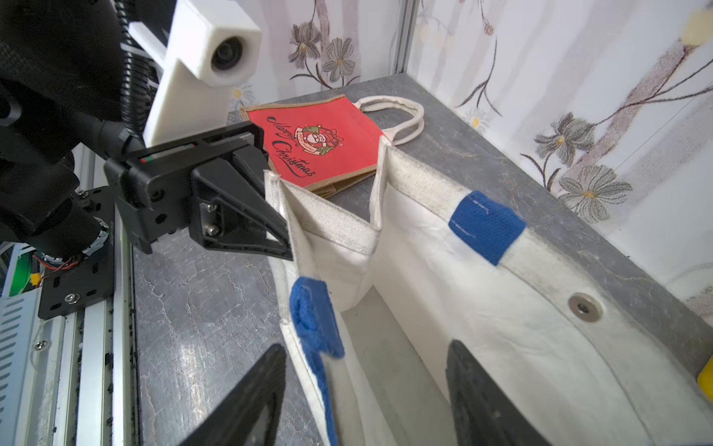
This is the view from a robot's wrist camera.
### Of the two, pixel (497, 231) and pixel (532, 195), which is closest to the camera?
pixel (497, 231)

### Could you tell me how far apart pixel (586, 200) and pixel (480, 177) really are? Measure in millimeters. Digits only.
199

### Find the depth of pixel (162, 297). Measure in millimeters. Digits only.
342

